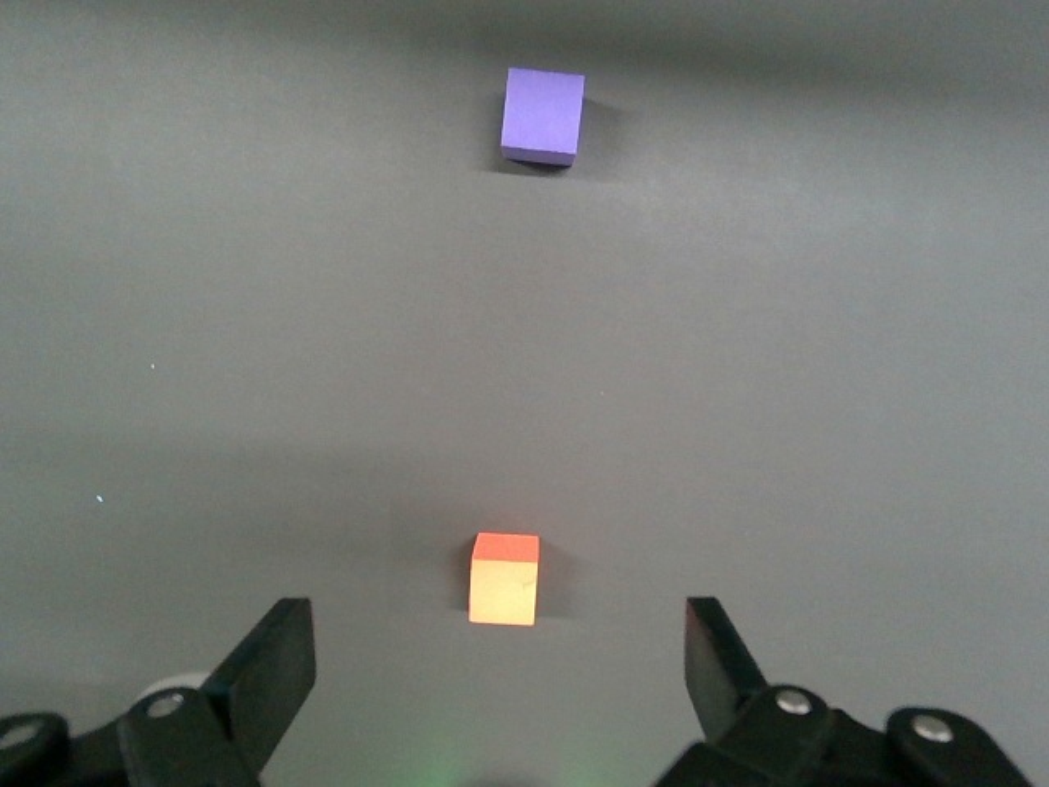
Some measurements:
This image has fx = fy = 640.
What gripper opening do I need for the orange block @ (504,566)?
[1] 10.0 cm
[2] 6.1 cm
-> [2] 6.1 cm
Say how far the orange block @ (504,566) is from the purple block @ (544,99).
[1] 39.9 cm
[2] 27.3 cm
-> [1] 39.9 cm
